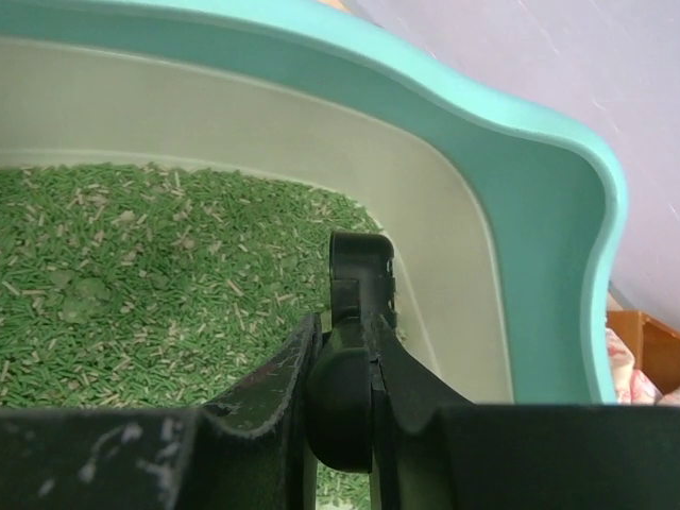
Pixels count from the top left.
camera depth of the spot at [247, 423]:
0.068 metres.
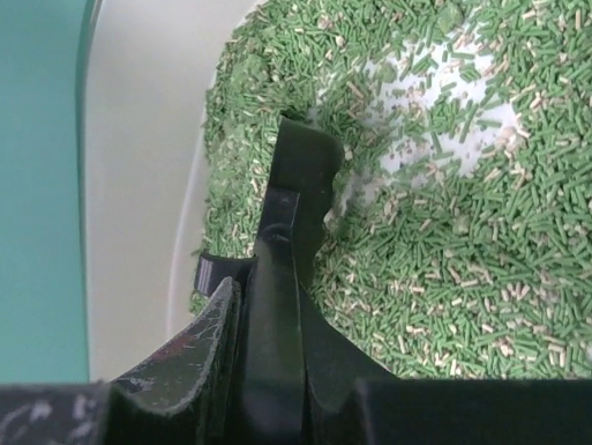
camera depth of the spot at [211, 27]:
0.284 metres.
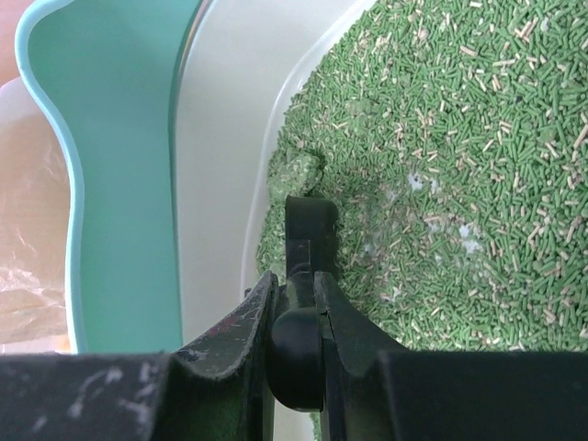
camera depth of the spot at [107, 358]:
0.035 metres.
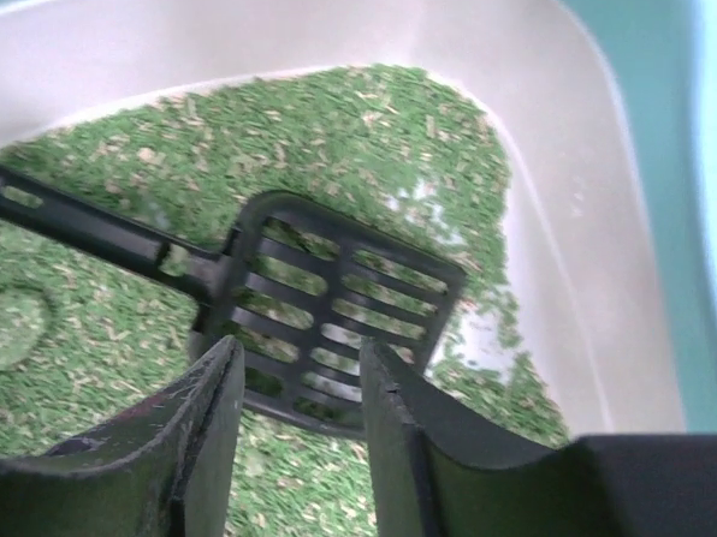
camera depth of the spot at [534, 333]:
0.248 metres.
